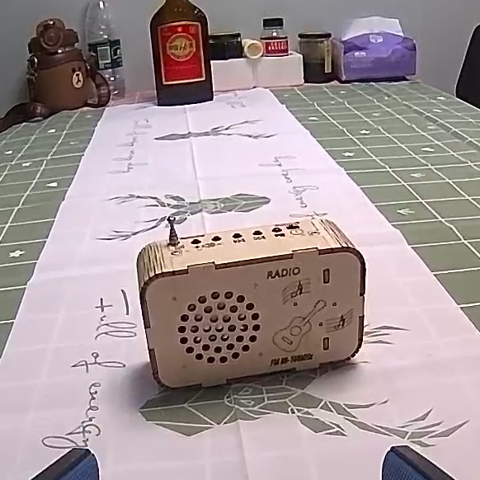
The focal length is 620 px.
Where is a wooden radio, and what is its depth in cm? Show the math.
Location: (248, 301)
Opposite edges: (141, 310), (365, 293)
Size in the image = √((365 − 141)² + (310 − 293)²) = 225 px
True size ≈ 11.4 cm
Depth = focal length × true size / size in the image = 620 × 11.4 / 225 = 31.4 cm
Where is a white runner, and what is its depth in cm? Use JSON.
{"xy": [229, 157], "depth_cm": 69.4}
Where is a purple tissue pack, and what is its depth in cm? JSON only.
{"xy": [374, 49], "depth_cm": 106.2}
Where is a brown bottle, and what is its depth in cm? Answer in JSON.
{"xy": [181, 46], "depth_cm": 94.5}
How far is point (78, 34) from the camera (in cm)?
105.5
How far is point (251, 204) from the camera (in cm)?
55.8
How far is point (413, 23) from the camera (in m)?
1.117
